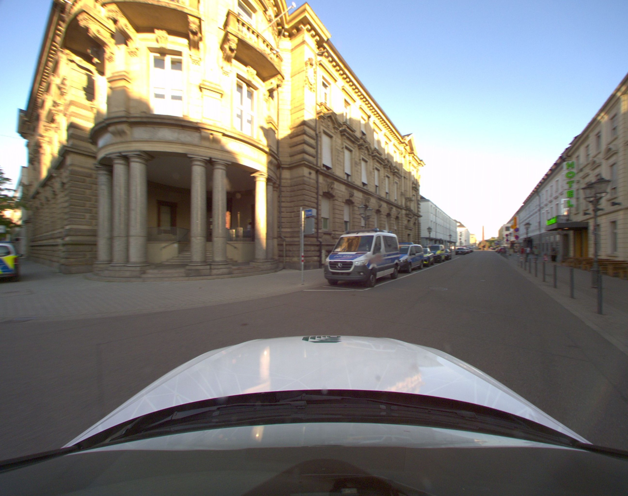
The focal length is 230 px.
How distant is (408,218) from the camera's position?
35.9 meters

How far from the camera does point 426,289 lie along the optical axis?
27.8 feet

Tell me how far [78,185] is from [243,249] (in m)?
10.3

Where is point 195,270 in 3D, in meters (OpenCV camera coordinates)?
(-5.83, 1.11, 11.20)

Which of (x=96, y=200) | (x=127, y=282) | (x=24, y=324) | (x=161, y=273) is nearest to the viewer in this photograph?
(x=24, y=324)

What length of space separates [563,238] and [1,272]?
46.5 metres

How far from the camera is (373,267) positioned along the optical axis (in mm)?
9712

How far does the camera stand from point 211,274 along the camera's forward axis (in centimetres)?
1153

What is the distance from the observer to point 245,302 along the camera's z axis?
278 inches

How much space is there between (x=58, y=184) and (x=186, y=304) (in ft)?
65.1

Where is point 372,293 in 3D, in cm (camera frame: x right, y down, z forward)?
(184, 158, 806)

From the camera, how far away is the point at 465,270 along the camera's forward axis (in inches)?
621

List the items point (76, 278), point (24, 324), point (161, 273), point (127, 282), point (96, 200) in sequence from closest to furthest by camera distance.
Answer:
point (24, 324), point (127, 282), point (161, 273), point (76, 278), point (96, 200)

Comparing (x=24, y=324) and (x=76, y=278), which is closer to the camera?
(x=24, y=324)

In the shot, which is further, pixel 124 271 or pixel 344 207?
pixel 344 207

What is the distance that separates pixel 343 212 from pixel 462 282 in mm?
12012

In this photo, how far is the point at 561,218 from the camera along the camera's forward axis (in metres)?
25.5

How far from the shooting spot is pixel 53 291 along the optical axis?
28.7 ft

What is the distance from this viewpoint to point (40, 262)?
901 inches

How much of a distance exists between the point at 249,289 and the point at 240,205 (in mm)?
13175

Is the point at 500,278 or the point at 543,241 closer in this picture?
the point at 500,278

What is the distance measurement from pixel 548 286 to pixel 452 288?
4.77 metres

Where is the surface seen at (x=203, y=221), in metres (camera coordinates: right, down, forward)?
(-5.62, -1.21, 11.54)
